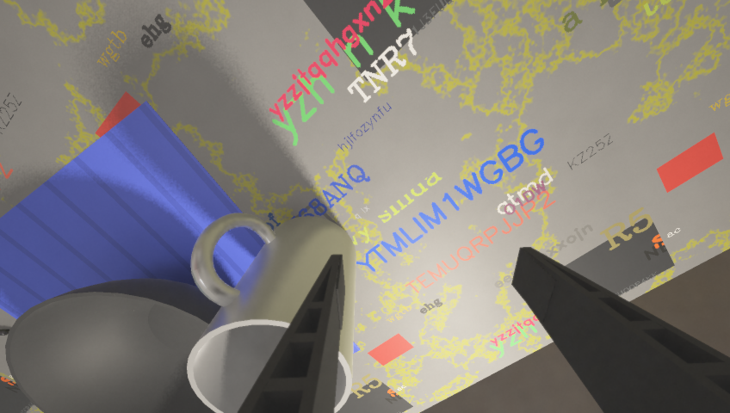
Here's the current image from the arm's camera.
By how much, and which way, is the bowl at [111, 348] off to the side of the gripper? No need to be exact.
Left 0.27 m.
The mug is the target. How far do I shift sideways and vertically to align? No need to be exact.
Left 0.07 m / down 0.03 m.
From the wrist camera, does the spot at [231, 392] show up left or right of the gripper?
Left.
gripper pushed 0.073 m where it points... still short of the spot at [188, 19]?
Yes.
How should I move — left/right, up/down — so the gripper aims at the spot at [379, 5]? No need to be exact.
Left 0.01 m / up 0.12 m.
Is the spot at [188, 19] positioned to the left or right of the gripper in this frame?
Left.
